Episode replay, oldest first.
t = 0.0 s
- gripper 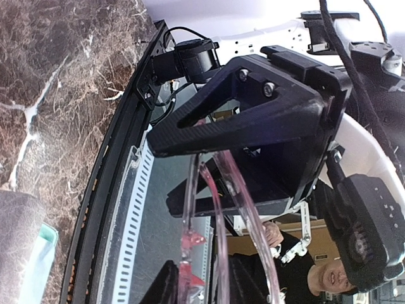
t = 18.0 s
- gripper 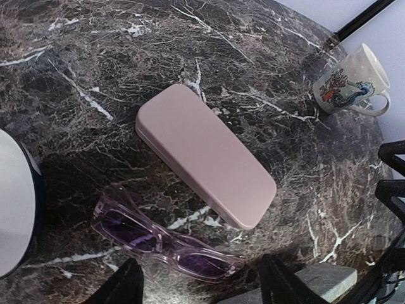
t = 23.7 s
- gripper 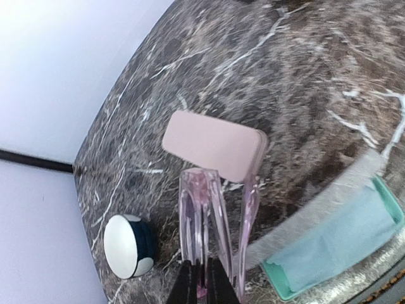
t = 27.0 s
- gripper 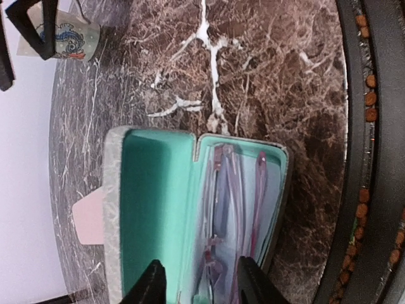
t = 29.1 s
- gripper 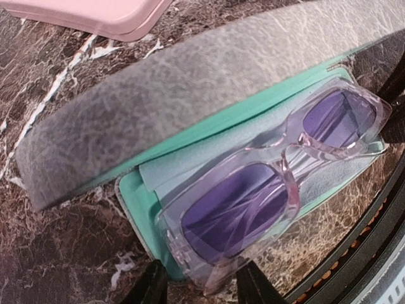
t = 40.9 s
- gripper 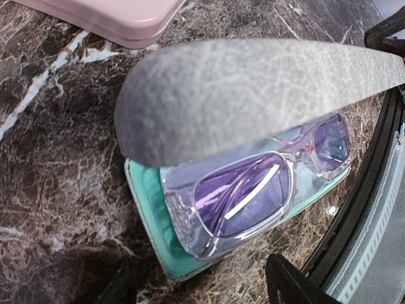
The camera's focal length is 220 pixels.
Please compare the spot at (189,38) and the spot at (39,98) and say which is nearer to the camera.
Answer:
spot at (39,98)
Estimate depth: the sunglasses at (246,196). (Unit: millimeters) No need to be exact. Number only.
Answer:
96
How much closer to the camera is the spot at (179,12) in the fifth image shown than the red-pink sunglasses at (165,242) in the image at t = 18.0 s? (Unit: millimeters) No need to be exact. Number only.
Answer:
66
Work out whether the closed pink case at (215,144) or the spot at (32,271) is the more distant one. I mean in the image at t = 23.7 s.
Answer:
spot at (32,271)
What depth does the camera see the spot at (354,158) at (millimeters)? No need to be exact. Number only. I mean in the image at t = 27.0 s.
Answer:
101
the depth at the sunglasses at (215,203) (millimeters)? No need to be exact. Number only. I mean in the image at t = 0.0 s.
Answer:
121
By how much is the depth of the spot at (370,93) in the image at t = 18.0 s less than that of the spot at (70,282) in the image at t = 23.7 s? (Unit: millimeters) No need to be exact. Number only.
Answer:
154
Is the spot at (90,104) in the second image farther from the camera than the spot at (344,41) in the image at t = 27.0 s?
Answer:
Yep
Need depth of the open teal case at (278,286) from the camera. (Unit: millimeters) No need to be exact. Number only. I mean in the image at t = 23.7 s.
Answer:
198
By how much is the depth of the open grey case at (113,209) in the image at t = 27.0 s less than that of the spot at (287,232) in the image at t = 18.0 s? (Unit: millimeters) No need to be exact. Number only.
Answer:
148
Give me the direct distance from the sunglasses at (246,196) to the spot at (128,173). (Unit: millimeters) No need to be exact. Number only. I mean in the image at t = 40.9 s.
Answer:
55
